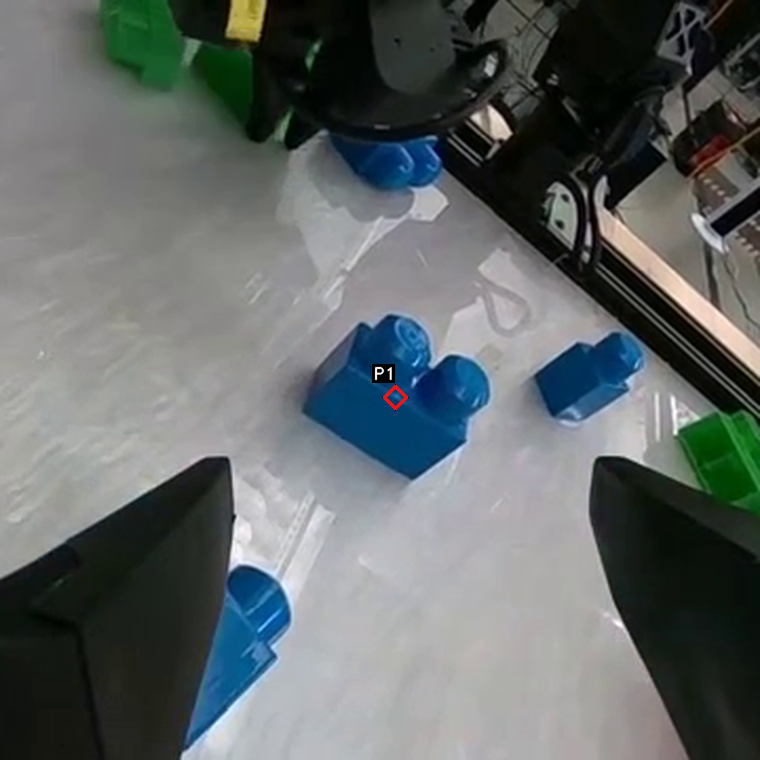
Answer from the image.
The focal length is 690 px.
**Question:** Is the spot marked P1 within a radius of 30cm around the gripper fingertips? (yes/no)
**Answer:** yes

